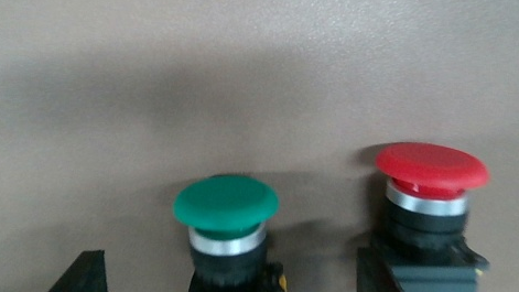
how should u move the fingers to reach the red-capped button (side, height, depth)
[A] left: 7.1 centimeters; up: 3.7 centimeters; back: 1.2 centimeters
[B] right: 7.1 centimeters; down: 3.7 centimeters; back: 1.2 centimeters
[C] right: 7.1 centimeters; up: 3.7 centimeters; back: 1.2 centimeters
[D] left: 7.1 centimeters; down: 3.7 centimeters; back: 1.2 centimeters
[C]
